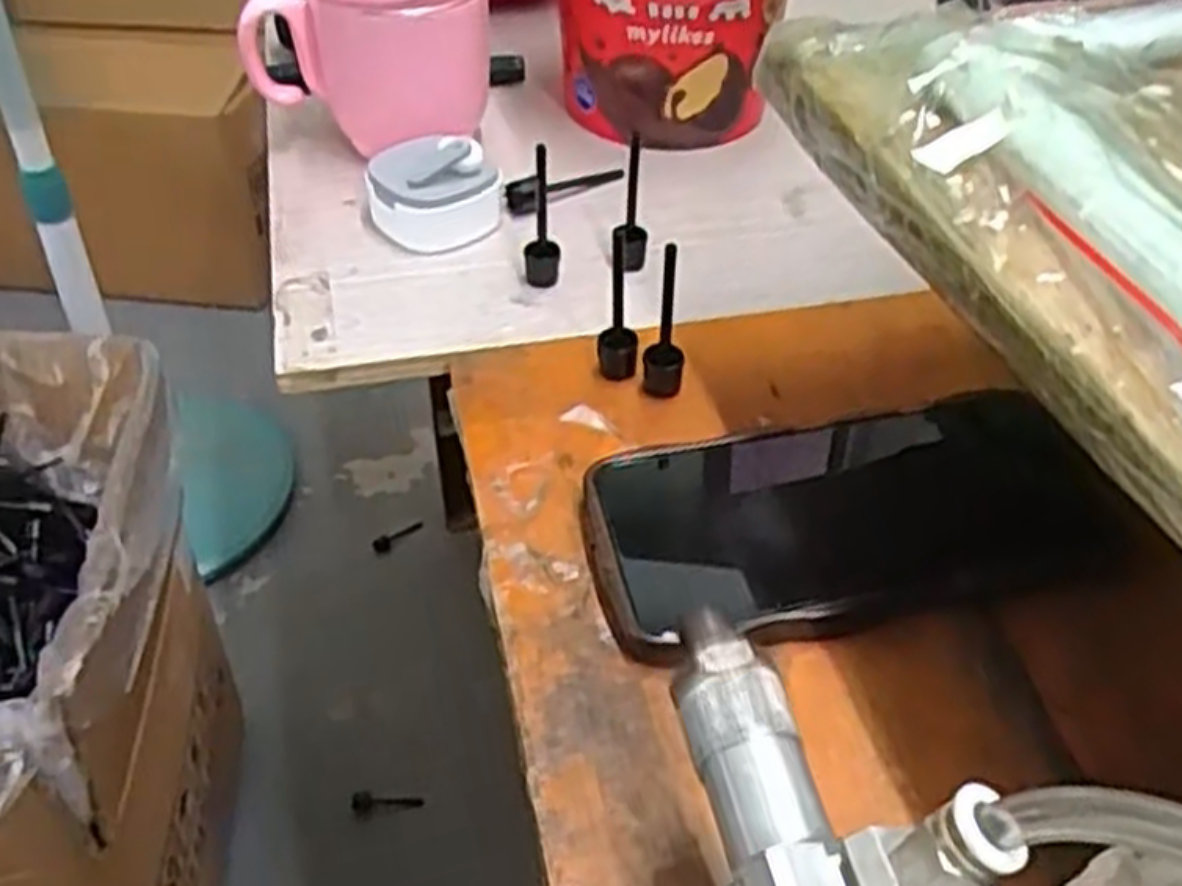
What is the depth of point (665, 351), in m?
0.407
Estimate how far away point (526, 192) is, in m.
0.532
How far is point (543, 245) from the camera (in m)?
0.465
